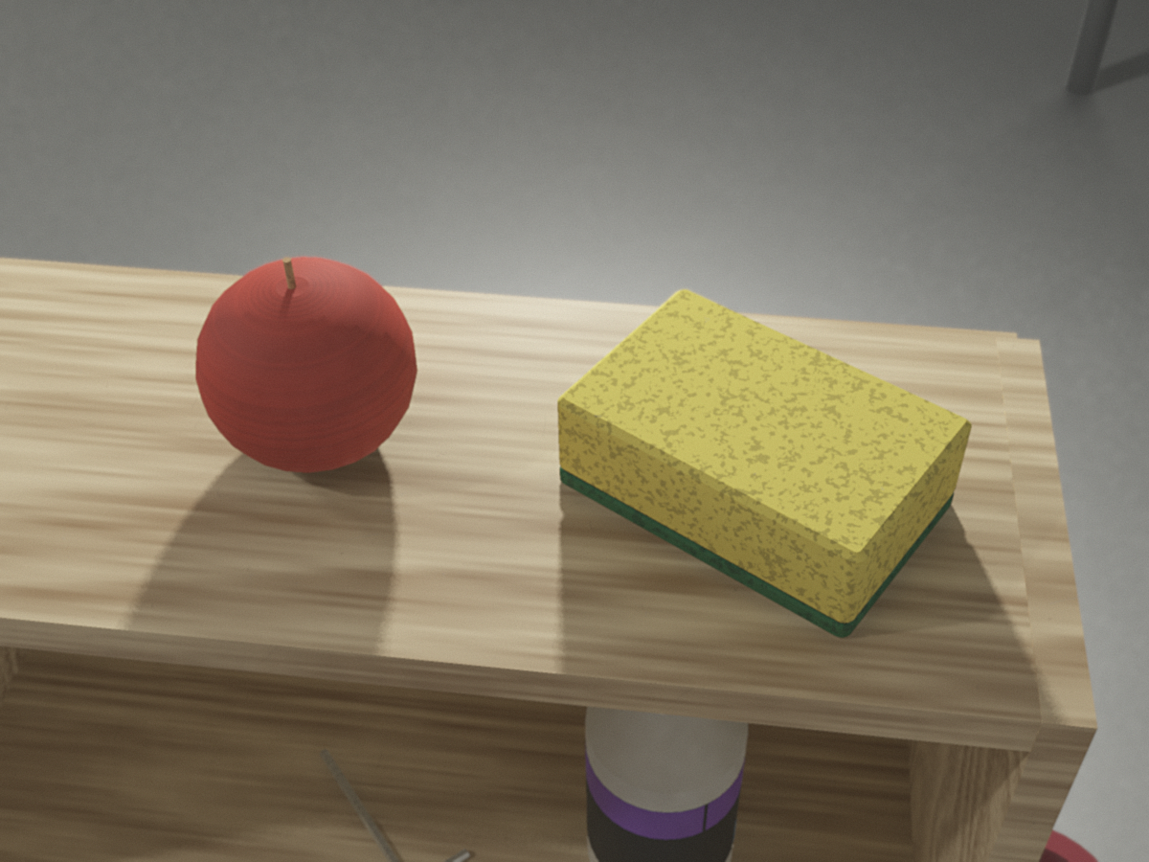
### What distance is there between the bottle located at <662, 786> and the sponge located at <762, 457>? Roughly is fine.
around 154 mm

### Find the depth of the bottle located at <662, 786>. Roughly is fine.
around 501 mm

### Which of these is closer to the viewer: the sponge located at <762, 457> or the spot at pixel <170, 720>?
the sponge located at <762, 457>

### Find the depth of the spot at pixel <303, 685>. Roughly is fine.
around 644 mm

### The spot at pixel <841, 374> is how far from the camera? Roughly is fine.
around 429 mm

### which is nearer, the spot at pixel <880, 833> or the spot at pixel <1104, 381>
the spot at pixel <880, 833>

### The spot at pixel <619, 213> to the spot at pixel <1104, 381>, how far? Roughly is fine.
around 434 mm

